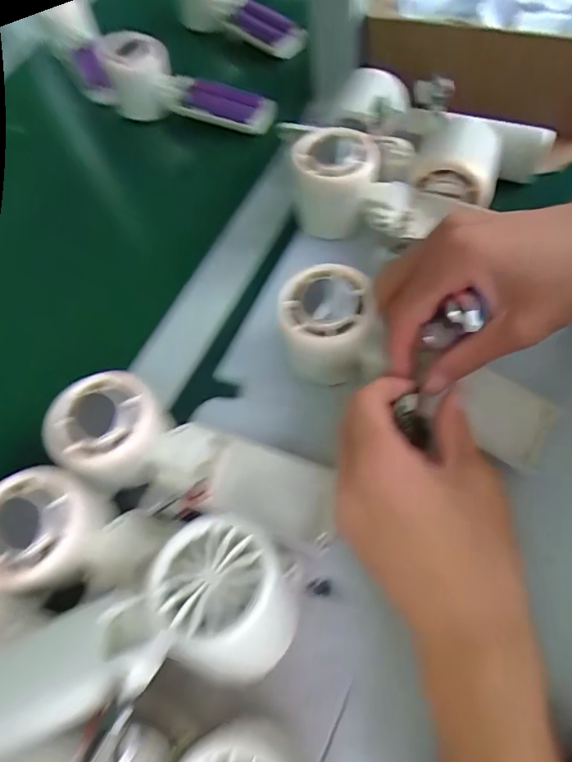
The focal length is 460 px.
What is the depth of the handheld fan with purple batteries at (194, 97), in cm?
44.8
